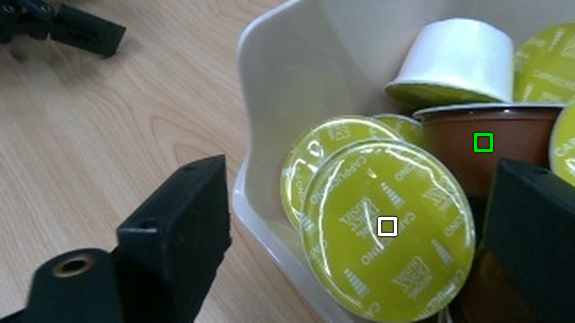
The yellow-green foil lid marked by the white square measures five centimetres across.
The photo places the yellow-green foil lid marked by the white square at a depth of eleven centimetres.
